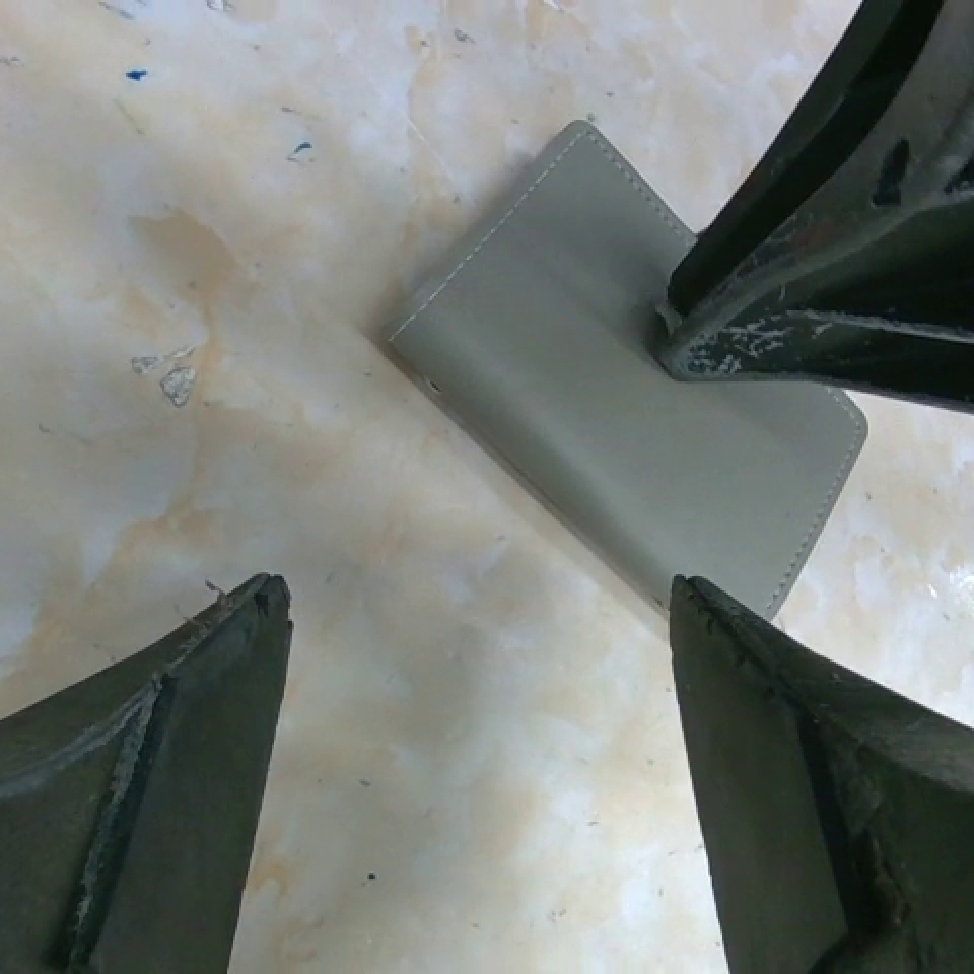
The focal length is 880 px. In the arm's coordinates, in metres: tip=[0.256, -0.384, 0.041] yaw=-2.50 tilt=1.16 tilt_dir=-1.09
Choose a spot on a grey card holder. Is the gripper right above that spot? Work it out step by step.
Grey card holder: at (686, 471)
Where the gripper would land: (426, 618)
Gap right in the picture: about 0.057 m
Gap up in the picture: about 0.034 m
Picture right, in the arm's axes = (cos(yaw), sin(yaw)) = (cos(-2.50), sin(-2.50)) = (-0.801, -0.598)
Picture up, in the arm's axes = (-sin(yaw), cos(yaw)) = (0.598, -0.801)
Move = gap right * picture right + gap up * picture up = 0.057 * (-0.801, -0.598) + 0.034 * (0.598, -0.801) = (-0.025, -0.061) m
Target = tip + move = (0.256, -0.384) + (-0.025, -0.061) = (0.231, -0.445) m
Length of the move = sqrt((-0.025)^2 + (-0.061)^2) = 0.066 m
Lined up (within 0.02 m)? 0.066 >= 0.02, so no
